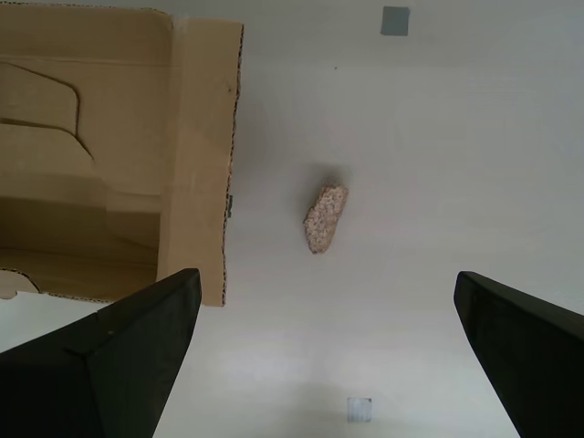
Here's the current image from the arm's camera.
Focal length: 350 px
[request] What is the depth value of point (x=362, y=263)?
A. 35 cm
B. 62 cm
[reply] A
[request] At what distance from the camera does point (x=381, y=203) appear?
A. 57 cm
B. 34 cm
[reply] B
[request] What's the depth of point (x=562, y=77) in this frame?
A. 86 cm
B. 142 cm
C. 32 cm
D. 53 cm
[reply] C
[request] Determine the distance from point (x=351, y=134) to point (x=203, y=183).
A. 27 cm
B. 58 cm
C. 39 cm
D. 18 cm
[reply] D
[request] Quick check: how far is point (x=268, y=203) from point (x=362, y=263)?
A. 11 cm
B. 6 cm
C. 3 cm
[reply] A
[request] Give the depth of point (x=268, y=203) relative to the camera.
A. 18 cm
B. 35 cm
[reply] B
